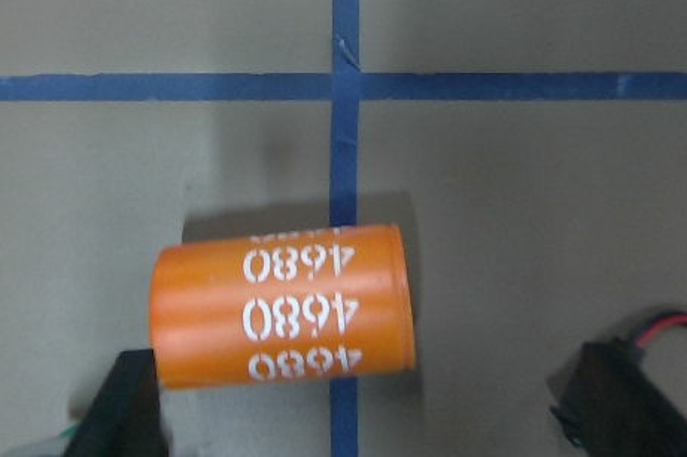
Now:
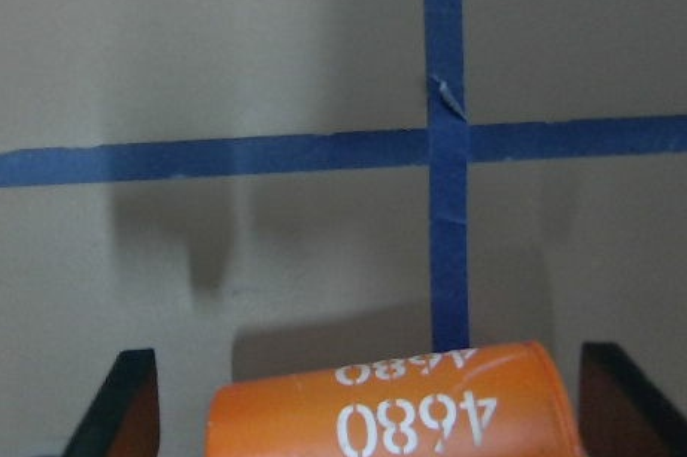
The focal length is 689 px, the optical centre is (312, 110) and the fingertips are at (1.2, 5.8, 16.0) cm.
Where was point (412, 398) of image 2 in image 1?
[296, 244]
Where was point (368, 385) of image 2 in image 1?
[270, 243]
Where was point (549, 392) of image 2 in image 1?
[394, 253]
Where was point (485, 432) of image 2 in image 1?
[343, 268]
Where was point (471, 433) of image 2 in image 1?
[333, 268]
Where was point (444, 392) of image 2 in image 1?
[321, 245]
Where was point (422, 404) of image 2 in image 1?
[304, 251]
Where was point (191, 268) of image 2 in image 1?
[157, 168]
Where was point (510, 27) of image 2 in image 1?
[392, 4]
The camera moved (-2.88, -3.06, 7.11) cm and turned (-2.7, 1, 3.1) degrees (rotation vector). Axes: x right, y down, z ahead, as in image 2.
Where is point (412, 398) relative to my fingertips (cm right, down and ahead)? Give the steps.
In image 1: (296, 244)
Lens distortion: small
Without the rotation = (296, 244) rotated by (2.7, -1, -3.1) degrees = (290, 212)
Shift in y = 212 - 398 = -186 px
Pixels from centre = 212 - 110 = 102 px
Depth = (focal length × move down - pixels from centre × move ahead) / shift = (689 × (-3.06) - 102 × 7.11) / (-186) = (-2108.34 - 725.22) / (-186) = -2833.56 / (-186) = 15.2 cm
Right of the camera = (x - centre x) × depth / focal length = (412 - 312) × 15.2 / 689 = 2.2 cm
Down from the camera = (y - centre y) × depth / focal length = (398 - 110) × 15.2 / 689 = 6.4 cm
Offset = (right, down, depth) - fingertips = (2.2, 6.4, 15.2) - (1.2, 5.8, 16.0) = (1.0, 0.6, -0.8) cm
Would closing now pinch that exact spot? yes
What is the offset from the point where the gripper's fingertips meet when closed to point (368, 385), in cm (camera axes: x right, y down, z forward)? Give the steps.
In image 1: (270, 243)
Lens distortion: small
Without the rotation = (270, 243) rotated by (2.7, -1, -3.1) degrees = (265, 212)
Shift in y = 212 - 385 = -173 px
Pixels from centre = 212 - 110 = 102 px
Depth = (focal length × move down - pixels from centre × move ahead) / shift = (689 × (-3.06) - 102 × 7.11) / (-173) = (-2108.34 - 725.22) / (-173) = -2833.56 / (-173) = 16.4 cm
Right of the camera = (x - centre x) × depth / focal length = (368 - 312) × 16.4 / 689 = 1.3 cm
Down from the camera = (y - centre y) × depth / focal length = (385 - 110) × 16.4 / 689 = 6.5 cm
Offset = (right, down, depth) - fingertips = (1.3, 6.5, 16.4) - (1.2, 5.8, 16.0) = (0.1, 0.7, 0.4) cm
Would closing now pinch that exact spot? yes
